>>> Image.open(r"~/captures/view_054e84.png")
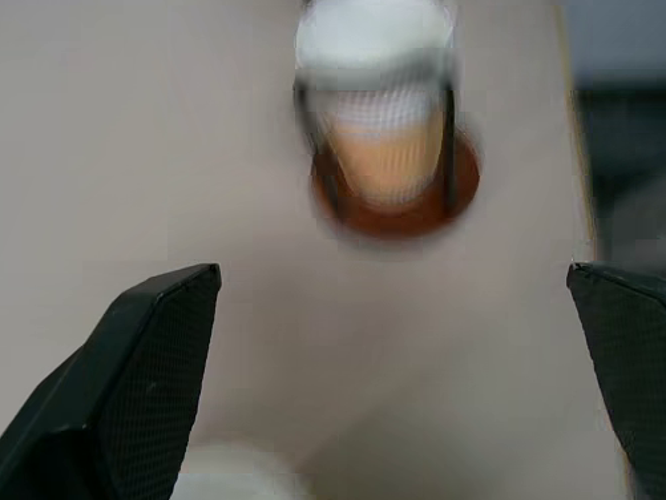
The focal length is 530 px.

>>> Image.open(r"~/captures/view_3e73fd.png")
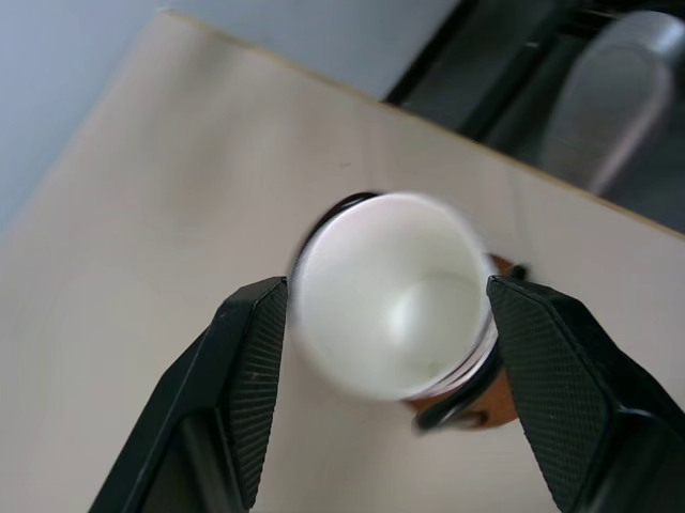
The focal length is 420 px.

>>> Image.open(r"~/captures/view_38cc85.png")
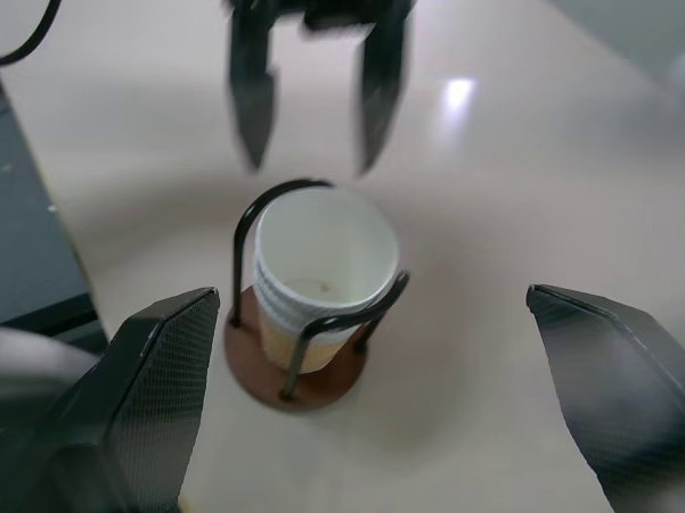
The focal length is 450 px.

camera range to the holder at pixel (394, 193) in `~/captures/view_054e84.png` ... 29.8 centimeters
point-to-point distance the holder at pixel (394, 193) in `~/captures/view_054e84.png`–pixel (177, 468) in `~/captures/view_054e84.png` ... 23.4 centimeters
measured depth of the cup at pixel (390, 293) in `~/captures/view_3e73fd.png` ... 21.8 centimeters
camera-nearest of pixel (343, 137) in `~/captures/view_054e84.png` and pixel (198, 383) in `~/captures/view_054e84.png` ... Pixel (198, 383) in `~/captures/view_054e84.png`
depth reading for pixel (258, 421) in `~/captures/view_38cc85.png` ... 28.8 centimeters
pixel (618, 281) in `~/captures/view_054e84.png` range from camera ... 8.7 centimeters
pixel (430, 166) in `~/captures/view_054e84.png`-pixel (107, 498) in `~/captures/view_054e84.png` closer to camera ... Pixel (107, 498) in `~/captures/view_054e84.png`
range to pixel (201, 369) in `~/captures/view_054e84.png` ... 9.3 centimeters
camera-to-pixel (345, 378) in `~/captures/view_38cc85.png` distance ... 30.9 centimeters
